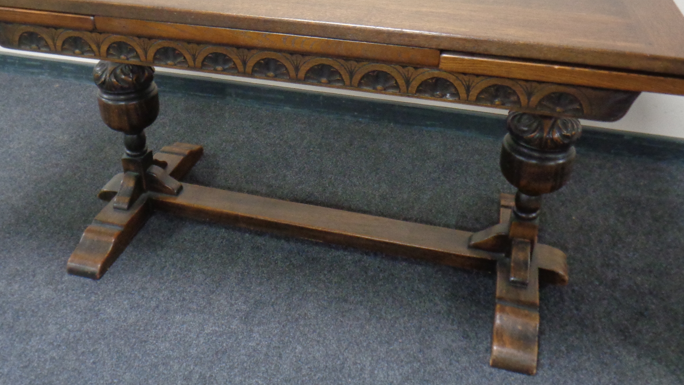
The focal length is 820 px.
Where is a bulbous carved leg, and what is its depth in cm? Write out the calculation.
Pixel: (517, 267)
Opposite edges: (507, 367), (541, 117)
Apparent size = √((541 − 507)² + (367 − 117)²) = 252 px
Actual size ≈ 48.0 cm
Distance = focal length × actual size ÷ apparent size = 820 × 48.0 ÷ 252 = 156.2 cm
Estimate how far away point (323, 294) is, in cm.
170.5
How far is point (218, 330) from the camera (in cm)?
161.6
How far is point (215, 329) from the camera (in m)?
1.618
